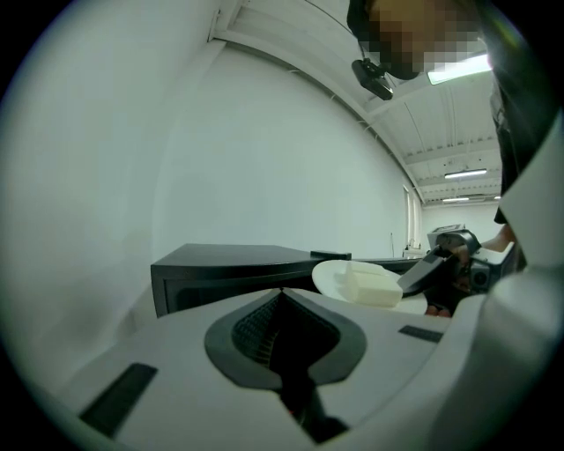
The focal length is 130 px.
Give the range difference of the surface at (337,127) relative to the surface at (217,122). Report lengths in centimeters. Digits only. 59.0
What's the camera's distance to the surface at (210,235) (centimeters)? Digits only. 61.5
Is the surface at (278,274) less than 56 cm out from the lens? yep
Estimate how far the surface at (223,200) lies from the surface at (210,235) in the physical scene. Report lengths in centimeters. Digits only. 19.4
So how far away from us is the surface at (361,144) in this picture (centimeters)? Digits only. 148.6
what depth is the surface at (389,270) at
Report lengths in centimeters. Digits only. 26.7
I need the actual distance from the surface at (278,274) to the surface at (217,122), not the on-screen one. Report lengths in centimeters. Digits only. 89.3
